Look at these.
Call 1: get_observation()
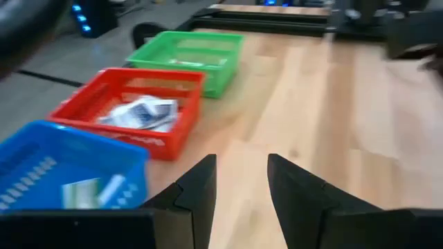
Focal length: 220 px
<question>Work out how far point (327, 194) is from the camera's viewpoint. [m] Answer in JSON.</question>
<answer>{"answer_m": 0.066}</answer>
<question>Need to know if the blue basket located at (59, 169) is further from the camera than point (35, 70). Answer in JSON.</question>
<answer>{"answer": false}</answer>
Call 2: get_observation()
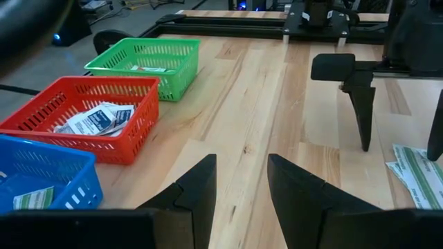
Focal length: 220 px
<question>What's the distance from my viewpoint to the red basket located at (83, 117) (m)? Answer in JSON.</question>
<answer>{"answer_m": 0.296}</answer>
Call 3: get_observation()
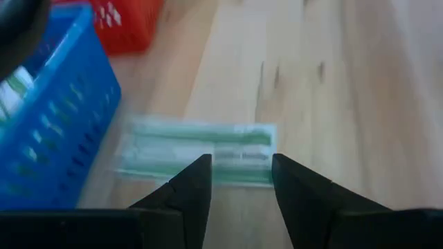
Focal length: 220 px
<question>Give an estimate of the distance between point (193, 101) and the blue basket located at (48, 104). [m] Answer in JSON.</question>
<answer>{"answer_m": 0.076}</answer>
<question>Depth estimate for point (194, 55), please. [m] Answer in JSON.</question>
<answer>{"answer_m": 0.170}</answer>
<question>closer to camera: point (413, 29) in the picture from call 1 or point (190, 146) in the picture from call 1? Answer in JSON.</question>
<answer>{"answer": "point (413, 29) in the picture from call 1"}</answer>
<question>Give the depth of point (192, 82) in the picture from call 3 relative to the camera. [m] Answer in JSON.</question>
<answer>{"answer_m": 0.157}</answer>
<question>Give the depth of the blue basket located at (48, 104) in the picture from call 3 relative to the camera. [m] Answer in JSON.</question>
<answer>{"answer_m": 0.095}</answer>
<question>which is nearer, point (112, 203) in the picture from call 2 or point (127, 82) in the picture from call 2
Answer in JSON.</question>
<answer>{"answer": "point (112, 203) in the picture from call 2"}</answer>
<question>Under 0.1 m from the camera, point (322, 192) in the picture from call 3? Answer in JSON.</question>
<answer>{"answer": true}</answer>
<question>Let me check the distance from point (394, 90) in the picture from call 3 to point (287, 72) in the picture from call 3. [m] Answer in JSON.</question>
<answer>{"answer_m": 0.060}</answer>
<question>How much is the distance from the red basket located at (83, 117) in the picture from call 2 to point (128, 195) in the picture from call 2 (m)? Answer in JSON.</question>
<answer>{"answer_m": 0.137}</answer>
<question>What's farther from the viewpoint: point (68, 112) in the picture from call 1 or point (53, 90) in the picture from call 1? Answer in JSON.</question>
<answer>{"answer": "point (53, 90) in the picture from call 1"}</answer>
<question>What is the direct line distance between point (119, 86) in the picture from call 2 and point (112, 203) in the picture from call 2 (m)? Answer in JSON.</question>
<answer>{"answer_m": 0.161}</answer>
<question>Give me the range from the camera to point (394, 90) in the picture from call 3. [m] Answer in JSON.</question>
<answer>{"answer_m": 0.125}</answer>
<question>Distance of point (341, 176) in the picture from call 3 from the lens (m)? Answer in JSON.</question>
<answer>{"answer_m": 0.107}</answer>
